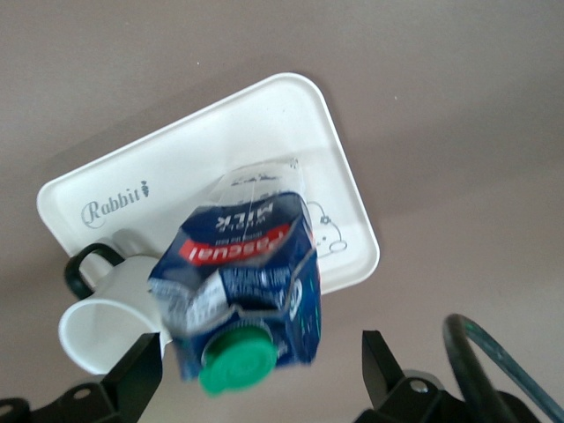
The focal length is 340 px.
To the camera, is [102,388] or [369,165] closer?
[102,388]

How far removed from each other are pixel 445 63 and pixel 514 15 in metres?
0.058

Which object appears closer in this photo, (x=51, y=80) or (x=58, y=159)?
(x=51, y=80)

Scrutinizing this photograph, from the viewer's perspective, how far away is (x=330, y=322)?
39.8 cm

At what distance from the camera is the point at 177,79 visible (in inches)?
11.78

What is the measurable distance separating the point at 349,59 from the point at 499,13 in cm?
12.1

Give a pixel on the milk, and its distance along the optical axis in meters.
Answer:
(242, 286), 0.137 meters

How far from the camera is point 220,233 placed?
18.0 cm

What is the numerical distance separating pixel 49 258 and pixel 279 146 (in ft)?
0.948

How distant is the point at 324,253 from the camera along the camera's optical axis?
356 millimetres

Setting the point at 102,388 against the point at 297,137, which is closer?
the point at 102,388

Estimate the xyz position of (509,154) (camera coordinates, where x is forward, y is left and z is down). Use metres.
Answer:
(0.312, -0.208, -0.054)

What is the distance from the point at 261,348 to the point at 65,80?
30.8 centimetres

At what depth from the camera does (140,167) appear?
329 millimetres

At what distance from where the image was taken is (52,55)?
0.972ft

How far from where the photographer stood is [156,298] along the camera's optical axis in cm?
15.4

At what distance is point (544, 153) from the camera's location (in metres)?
0.310

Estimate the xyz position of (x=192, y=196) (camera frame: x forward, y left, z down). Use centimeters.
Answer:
(33.8, 9.1, -1.6)
